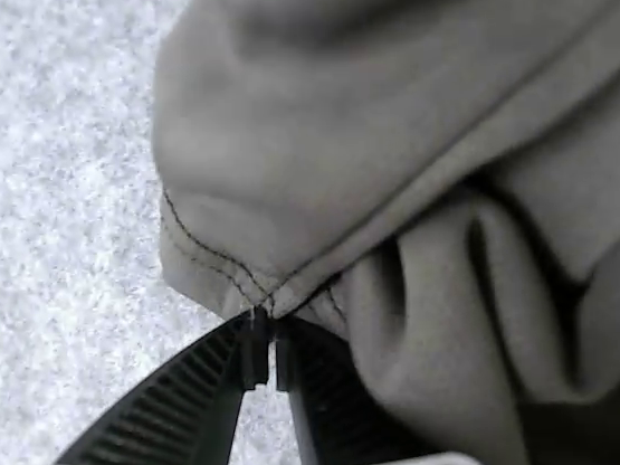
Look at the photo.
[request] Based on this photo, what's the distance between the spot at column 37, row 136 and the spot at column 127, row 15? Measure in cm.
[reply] 4 centimeters
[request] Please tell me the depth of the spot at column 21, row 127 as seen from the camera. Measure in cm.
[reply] 14 centimeters
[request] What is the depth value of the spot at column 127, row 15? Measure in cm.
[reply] 13 centimeters
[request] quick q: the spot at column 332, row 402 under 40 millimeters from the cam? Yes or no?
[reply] no
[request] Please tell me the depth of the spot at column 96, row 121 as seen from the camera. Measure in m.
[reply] 0.14 meters
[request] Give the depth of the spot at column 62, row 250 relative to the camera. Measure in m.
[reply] 0.14 meters
